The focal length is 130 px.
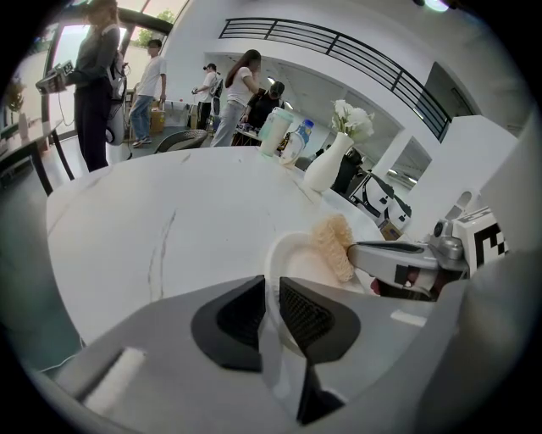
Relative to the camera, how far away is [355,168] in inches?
59.32

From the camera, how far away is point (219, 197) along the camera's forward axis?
0.609ft

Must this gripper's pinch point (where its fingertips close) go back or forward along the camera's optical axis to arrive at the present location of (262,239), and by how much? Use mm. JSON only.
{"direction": "forward", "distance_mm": 50}

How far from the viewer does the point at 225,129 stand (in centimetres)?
126.9

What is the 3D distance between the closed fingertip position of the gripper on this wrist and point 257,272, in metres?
0.026

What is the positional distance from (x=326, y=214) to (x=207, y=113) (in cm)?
384.9

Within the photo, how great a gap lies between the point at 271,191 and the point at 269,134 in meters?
0.328

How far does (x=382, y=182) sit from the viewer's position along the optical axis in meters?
1.576

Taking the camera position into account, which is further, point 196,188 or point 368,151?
point 368,151

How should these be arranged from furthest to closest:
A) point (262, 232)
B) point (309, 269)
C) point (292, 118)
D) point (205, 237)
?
point (292, 118)
point (262, 232)
point (309, 269)
point (205, 237)

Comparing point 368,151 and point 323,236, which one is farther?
point 368,151

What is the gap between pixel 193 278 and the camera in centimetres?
9.2

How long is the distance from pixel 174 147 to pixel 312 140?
560.4 centimetres

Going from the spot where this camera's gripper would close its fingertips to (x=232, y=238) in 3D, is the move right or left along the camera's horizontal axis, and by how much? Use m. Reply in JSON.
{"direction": "left", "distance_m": 0.051}

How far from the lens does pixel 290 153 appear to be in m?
0.460

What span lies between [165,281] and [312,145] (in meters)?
6.165

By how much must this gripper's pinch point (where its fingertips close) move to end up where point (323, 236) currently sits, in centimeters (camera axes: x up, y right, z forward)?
(2.5, 5.9, 4.0)

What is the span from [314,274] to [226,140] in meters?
1.688

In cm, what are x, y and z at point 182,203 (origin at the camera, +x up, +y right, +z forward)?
(1.4, -11.2, 14.5)

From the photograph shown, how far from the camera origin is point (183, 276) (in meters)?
0.089

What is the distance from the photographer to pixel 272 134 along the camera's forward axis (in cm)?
46.2

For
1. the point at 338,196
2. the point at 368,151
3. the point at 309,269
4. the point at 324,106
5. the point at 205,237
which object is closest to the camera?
the point at 205,237

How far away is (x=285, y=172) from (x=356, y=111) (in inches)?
11.67

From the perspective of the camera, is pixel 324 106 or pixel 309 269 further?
pixel 324 106

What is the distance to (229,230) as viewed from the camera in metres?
0.148

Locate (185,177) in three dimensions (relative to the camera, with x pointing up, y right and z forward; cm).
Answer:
(6.0, -13.8, 18.4)

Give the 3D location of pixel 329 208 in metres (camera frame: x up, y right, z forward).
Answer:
(0.015, 0.175, 0.358)
